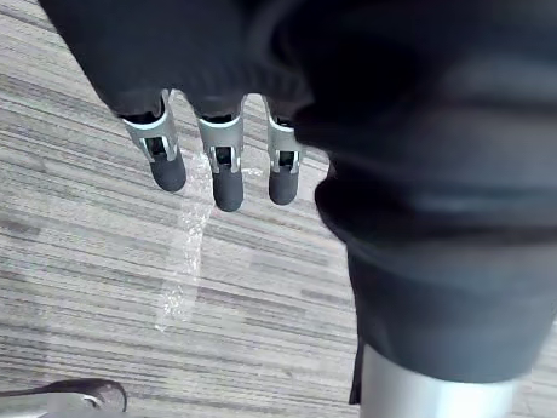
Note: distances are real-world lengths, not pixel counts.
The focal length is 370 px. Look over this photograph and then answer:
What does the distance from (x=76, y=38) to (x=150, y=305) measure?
20.63 inches

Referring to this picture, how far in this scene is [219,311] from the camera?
58.2 centimetres

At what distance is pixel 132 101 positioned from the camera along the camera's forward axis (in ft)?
0.342

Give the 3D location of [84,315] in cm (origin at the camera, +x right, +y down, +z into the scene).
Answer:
(-27.9, 15.4, 51.0)

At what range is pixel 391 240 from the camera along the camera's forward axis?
0.066 m

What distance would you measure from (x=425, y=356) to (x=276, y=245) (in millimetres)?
582

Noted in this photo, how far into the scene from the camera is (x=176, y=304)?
22.13 inches

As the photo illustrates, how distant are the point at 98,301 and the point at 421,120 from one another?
22.34 inches

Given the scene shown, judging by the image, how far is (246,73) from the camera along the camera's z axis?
0.271ft

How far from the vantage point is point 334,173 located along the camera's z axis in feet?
0.252

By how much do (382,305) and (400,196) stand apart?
2.6cm

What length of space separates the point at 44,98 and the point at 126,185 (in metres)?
0.178

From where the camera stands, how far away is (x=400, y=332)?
7.5cm

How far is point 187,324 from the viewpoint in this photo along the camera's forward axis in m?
0.559

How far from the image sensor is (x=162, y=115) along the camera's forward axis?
0.432ft

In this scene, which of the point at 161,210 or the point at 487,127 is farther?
the point at 161,210

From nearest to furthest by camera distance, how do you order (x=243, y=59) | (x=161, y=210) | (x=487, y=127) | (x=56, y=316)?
(x=487, y=127) → (x=243, y=59) → (x=56, y=316) → (x=161, y=210)

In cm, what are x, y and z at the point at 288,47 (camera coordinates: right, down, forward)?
(0.2, -2.7, 6.6)

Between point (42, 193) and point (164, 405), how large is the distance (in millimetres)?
360

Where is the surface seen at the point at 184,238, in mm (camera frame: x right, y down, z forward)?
(-154, 49, 599)

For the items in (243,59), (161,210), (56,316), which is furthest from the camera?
(161,210)

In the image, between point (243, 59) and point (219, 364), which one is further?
point (219, 364)

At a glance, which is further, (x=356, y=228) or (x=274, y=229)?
(x=274, y=229)
